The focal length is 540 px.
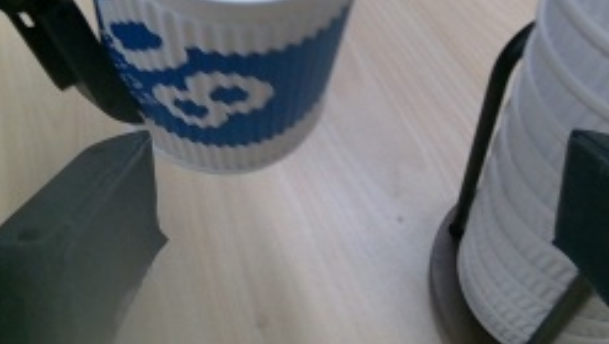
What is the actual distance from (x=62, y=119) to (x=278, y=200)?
15.5 cm

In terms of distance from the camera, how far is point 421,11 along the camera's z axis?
14.45 inches

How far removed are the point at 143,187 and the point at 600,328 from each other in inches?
6.44

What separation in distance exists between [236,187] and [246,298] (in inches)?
2.49

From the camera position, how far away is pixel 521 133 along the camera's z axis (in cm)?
15.4

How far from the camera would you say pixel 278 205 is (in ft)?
0.936

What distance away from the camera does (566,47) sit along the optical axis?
12.2 cm

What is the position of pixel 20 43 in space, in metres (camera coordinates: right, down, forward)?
(-0.208, -0.095, 0.384)

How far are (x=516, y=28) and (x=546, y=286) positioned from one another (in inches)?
8.97

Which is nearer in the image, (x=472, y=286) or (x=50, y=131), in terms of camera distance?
(x=472, y=286)

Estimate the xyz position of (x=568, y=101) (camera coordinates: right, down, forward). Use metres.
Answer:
(0.064, -0.017, 0.128)

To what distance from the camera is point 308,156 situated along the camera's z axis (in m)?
0.303

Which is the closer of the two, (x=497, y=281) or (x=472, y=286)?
(x=497, y=281)

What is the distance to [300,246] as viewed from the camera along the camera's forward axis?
0.271 metres

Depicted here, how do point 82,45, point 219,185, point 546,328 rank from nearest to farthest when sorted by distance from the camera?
point 82,45
point 546,328
point 219,185

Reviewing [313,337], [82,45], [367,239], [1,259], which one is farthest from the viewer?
[367,239]

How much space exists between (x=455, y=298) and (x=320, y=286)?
0.062 m

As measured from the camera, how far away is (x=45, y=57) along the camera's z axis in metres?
0.135

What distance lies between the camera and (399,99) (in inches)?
12.66

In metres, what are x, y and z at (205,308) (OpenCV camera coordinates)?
(-0.047, 0.063, 0.257)

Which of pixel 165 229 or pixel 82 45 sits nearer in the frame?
pixel 82 45

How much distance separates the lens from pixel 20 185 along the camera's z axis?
1.012 feet

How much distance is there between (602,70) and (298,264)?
0.179m
